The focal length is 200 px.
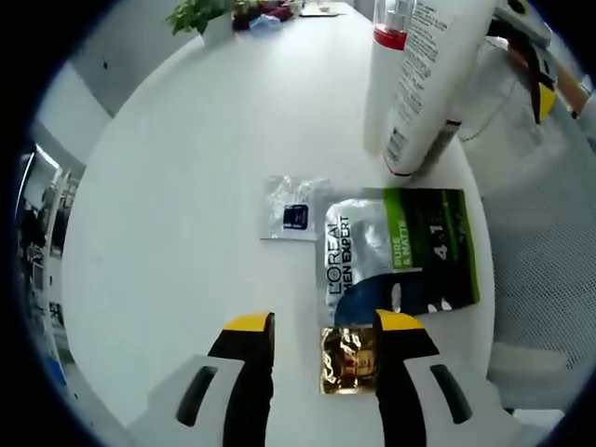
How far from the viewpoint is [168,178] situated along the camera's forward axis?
0.686ft

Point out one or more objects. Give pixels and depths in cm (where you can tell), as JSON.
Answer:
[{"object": "large face-mask packet", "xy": [397, 261], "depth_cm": 15.4}, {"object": "gold foil sachet", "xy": [347, 360], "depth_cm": 13.5}, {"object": "red collar", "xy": [389, 38]}, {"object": "small silver sachet", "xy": [294, 197], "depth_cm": 18.1}, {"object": "white tube", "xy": [428, 74]}, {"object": "desk", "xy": [177, 223], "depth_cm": 18.6}]

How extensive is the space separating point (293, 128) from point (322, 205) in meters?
0.109

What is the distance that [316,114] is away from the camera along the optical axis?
0.706ft

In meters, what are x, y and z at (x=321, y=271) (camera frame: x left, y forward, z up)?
(-0.004, 0.159, -0.034)

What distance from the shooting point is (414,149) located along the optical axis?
0.372 ft

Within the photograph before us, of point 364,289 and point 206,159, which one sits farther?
point 206,159

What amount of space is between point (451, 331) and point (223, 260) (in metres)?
0.223

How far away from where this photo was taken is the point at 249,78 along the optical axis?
0.265 m

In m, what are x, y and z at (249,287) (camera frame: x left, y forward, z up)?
(0.059, 0.160, -0.050)

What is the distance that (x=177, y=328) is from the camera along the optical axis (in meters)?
0.151

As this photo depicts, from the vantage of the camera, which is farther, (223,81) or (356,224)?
(223,81)

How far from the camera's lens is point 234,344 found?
72 mm

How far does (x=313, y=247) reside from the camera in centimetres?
16.6

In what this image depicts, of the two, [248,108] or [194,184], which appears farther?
[248,108]

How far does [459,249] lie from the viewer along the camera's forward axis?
0.500ft

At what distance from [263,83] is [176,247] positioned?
28.1 cm
